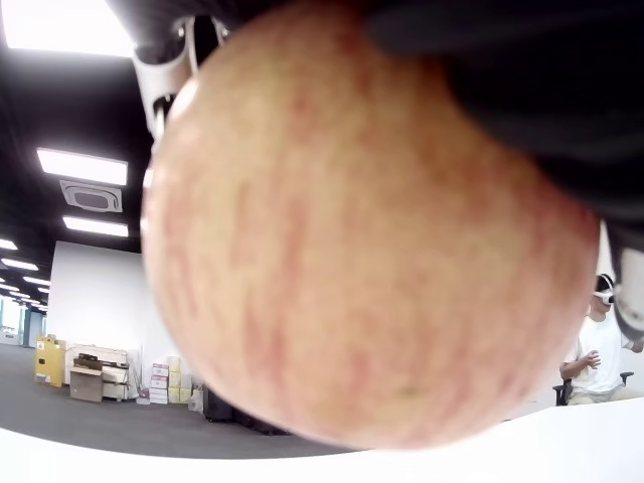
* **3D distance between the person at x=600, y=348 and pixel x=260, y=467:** 2.34 metres.
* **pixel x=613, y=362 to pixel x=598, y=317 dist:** 0.31 metres.
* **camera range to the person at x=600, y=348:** 1.97 metres.
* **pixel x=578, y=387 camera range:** 2.01 metres.
